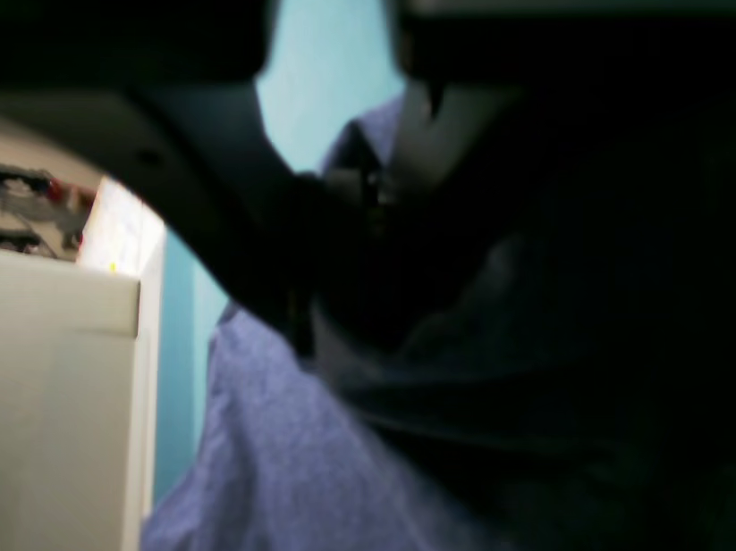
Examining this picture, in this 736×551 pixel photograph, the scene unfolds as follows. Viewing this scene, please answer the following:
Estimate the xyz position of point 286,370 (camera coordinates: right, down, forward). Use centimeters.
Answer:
(-4.9, 5.7, 27.9)

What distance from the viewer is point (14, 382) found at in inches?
19.82

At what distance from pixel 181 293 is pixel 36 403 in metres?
0.21

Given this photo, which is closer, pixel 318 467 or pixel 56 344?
pixel 318 467

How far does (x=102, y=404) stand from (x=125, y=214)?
0.43m

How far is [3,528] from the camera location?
43.7 cm

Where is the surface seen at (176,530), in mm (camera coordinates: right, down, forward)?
(-132, 176, 316)

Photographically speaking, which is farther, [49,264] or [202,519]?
[49,264]

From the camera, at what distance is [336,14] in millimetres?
325

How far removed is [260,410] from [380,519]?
0.395ft

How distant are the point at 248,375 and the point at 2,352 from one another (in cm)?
38.9

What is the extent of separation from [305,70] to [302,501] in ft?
0.94

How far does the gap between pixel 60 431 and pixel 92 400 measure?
0.05 m

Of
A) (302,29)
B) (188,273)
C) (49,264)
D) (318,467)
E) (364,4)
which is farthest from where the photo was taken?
(49,264)

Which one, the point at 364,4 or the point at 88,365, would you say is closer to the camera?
the point at 364,4

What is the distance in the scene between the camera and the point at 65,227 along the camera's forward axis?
5.005ft

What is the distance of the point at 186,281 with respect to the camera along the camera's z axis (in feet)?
1.58

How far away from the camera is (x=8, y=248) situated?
1.40 m

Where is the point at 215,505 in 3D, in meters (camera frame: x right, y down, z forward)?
(-0.090, 0.137, 0.273)

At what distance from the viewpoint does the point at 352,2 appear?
1.016ft

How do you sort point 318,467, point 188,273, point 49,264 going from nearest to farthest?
point 318,467, point 188,273, point 49,264

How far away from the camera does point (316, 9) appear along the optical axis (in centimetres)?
35.2

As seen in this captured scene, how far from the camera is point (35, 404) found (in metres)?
0.51
